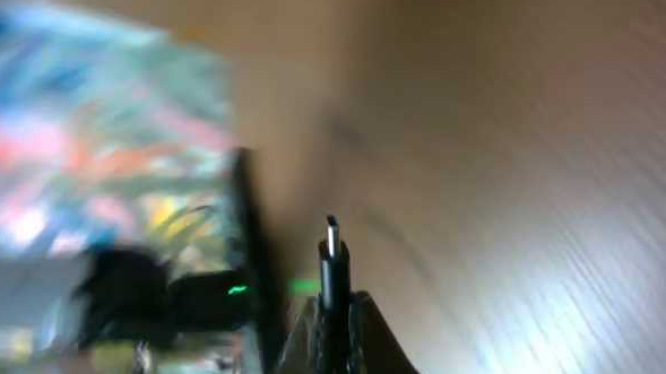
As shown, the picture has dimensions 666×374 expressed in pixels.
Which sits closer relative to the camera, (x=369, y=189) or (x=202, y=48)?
(x=369, y=189)

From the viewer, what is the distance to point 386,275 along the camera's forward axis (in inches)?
8.78

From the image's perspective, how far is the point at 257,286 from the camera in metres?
0.361

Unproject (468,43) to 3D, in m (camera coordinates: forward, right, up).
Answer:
(0.181, 0.067, 0.070)

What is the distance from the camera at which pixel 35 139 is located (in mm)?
821

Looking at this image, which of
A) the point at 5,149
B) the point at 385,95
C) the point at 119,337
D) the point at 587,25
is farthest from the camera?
the point at 5,149

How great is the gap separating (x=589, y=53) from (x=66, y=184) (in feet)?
3.722

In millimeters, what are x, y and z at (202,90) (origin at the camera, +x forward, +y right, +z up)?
(838, -299, 221)

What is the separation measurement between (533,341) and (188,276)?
0.304 m

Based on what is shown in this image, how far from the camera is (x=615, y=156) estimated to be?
0.405 feet

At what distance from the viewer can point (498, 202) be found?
160 mm

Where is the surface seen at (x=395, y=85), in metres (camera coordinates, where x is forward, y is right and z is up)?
(0.227, 0.038, 0.063)

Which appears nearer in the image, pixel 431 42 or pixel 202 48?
pixel 431 42

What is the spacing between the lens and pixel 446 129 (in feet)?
0.621

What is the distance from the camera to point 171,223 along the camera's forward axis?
1.186m

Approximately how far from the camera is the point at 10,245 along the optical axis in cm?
106.0

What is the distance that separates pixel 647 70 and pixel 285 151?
11.67 inches

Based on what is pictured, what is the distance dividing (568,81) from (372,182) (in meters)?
0.126

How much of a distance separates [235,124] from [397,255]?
0.402m

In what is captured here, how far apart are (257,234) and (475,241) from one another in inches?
11.14

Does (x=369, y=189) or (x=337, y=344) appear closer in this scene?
(x=337, y=344)

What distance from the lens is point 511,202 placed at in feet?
0.508

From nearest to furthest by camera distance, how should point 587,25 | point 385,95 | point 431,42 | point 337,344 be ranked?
point 337,344, point 587,25, point 431,42, point 385,95
